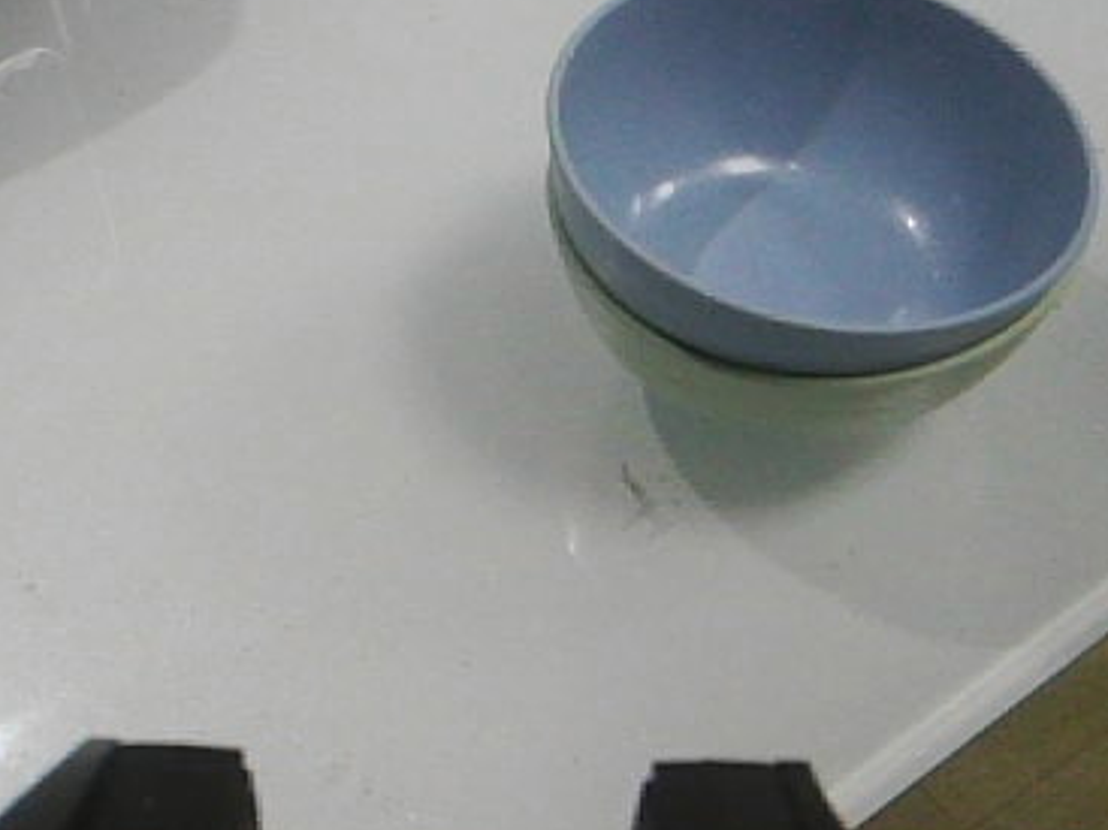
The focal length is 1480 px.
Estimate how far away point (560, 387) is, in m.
0.413
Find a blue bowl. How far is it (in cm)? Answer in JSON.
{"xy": [819, 173], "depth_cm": 41.8}
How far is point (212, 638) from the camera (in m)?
0.379
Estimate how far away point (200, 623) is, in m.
0.381
